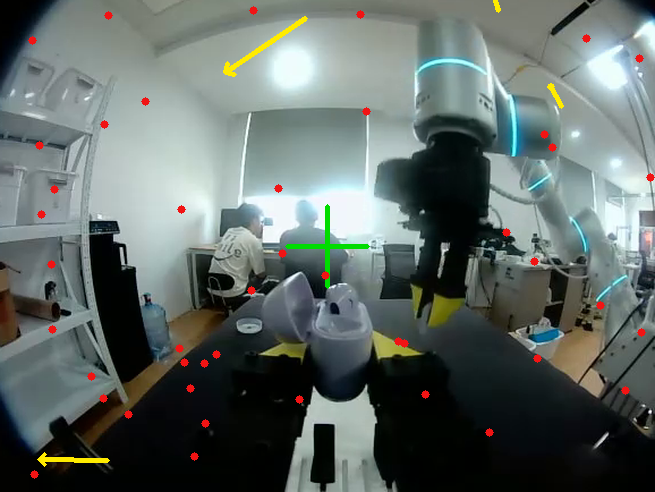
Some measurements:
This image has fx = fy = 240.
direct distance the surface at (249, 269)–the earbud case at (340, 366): 176 cm.
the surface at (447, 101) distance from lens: 17 cm.
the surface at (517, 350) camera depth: 33 cm.
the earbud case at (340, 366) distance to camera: 9 cm.
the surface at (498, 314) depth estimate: 156 cm.
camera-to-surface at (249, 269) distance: 174 cm.
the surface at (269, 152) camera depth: 282 cm.
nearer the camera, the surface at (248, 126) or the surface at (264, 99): The surface at (264, 99).
